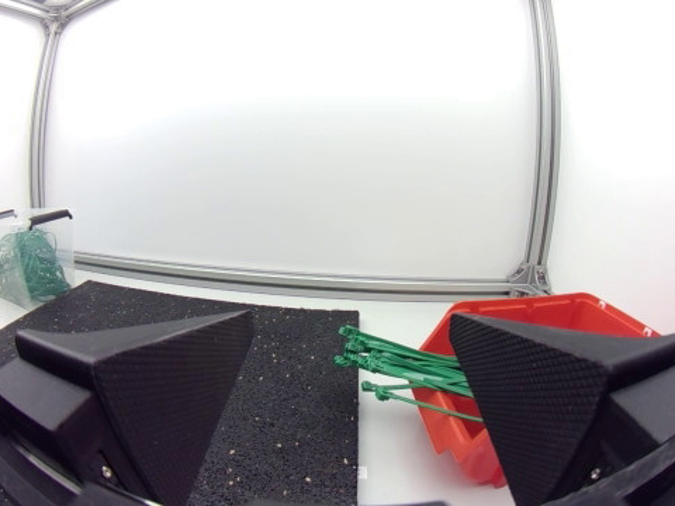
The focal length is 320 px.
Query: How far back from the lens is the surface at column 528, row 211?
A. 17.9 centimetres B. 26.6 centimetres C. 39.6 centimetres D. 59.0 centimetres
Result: D
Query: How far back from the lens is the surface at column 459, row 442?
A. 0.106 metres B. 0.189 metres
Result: B
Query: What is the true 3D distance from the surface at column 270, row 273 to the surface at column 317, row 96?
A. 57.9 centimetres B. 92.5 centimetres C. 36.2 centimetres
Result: C
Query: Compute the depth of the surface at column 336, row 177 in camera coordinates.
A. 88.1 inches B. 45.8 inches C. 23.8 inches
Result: C
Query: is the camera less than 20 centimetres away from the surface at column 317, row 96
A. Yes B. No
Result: B
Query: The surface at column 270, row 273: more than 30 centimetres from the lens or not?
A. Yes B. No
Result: A
